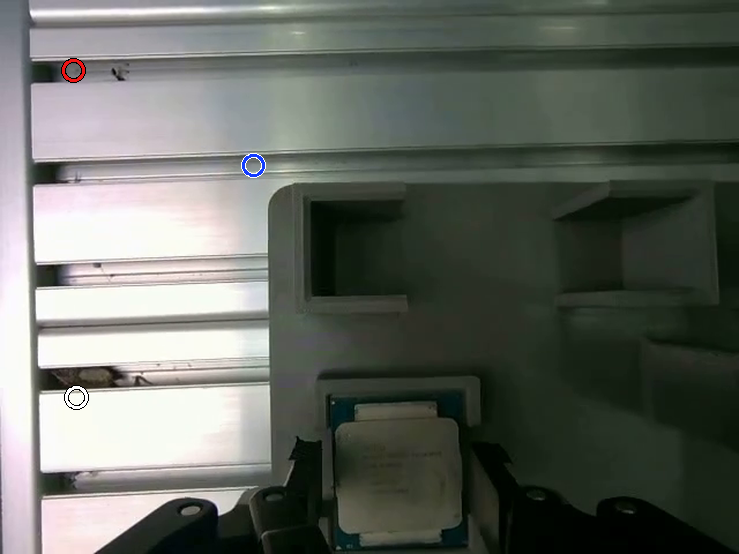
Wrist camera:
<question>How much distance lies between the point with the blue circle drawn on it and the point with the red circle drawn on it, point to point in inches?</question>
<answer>A string stretched from the point with the blue circle drawn on it to the point with the red circle drawn on it would measure 3.2 inches.</answer>
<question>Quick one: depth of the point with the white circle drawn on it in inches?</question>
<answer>The z-distance from the camera to the point with the white circle drawn on it is 6.8 inches.</answer>
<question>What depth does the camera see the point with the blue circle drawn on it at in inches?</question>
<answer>In camera coordinates, the point with the blue circle drawn on it has a depth of 7.0 inches.</answer>
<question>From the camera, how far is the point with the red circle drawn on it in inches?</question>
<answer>The point with the red circle drawn on it lies at roughly 7.1 inches from the camera.</answer>
